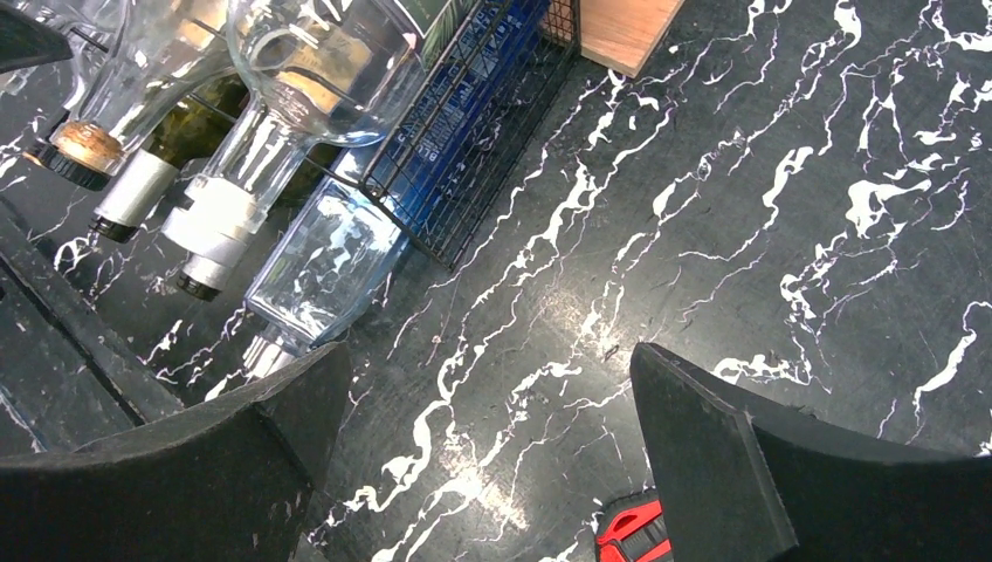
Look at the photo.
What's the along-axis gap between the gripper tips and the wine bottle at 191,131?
24.5 cm.
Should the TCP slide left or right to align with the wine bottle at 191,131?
Left.
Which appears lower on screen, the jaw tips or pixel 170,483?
Pixel 170,483.
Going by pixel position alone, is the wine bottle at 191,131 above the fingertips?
Yes.
